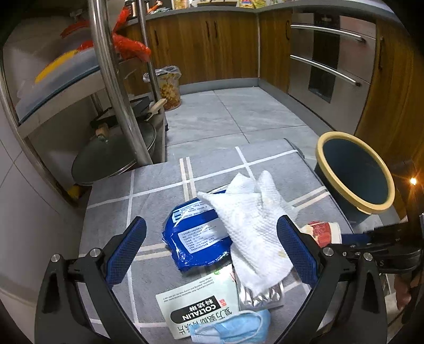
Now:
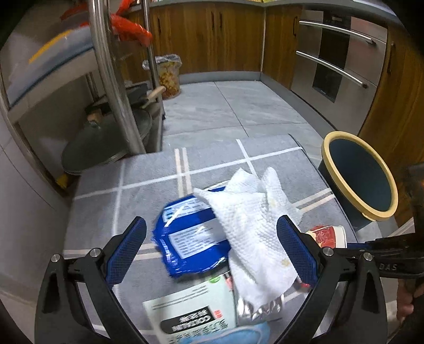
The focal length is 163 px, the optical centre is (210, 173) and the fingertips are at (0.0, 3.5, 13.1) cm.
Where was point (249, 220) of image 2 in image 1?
[246, 217]
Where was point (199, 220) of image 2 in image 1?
[204, 220]
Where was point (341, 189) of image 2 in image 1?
[335, 186]
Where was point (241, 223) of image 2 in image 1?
[239, 219]
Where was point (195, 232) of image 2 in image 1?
[200, 231]
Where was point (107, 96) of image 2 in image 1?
[114, 111]
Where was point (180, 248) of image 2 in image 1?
[187, 244]
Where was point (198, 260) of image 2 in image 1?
[204, 255]
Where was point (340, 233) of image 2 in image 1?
[335, 227]
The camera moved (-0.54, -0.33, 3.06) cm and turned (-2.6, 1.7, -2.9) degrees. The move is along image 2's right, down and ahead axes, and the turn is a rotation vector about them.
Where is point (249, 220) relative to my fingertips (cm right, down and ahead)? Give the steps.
In image 1: (246, 217)
Lens distortion: small
Corrected for the turn = (246, 217) rotated by (2.6, -1.7, 2.9) degrees = (239, 211)
Disparity in x = 239 - 249 = -10 px
Pixels from centre = 239 - 210 = 29 px
Depth = (focal length * move right - pixels from centre * move ahead) / disparity = (163 * (-0.54) - 29 * 3.06) / (-10) = (-88.02 - 88.74) / (-10) = -176.76 / (-10) = 17.7 cm
Right of the camera ~ 4.4 cm
Down from the camera ~ 5.4 cm
From the fingertips = (right, down, depth) - fingertips = (4.4, 5.4, 17.7) - (0.0, 3.5, 13.1) = (4.4, 1.9, 4.6) cm
If I closed now, would that point be between the fingertips? no
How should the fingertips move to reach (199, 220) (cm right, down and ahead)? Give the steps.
In image 1: (204, 220)
Lens distortion: small
Corrected for the turn = (204, 220) rotated by (2.6, -1.7, 2.9) degrees = (197, 212)
Disparity in y = 212 - 220 = -8 px, too small to triangulate
Depth by eye ~ 20.2 cm
Right of the camera ~ -1.4 cm
Down from the camera ~ 6.0 cm
From the fingertips = (right, down, depth) - fingertips = (-1.4, 6.0, 20.2) - (0.0, 3.5, 13.1) = (-1.4, 2.5, 7.1) cm
If I closed now, would that point be between the fingertips? no
